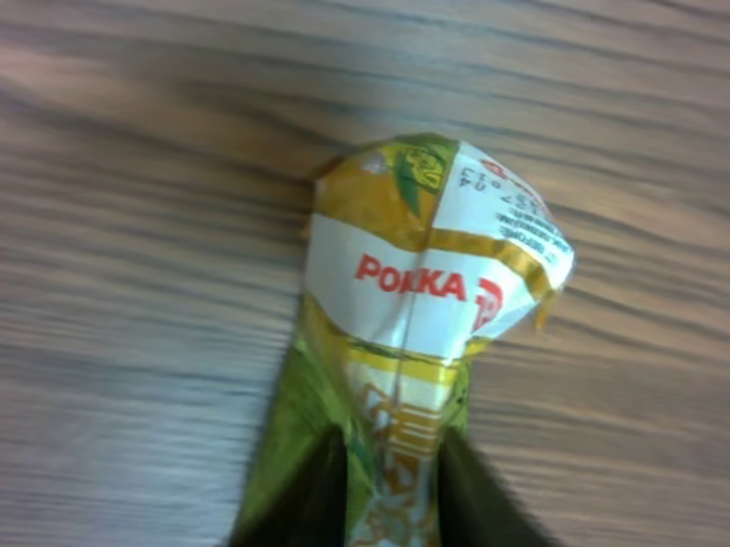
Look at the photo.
[request] How far left or right should I steer the arm to line up with the green packet, in cm?
[reply] 0.8 cm right.
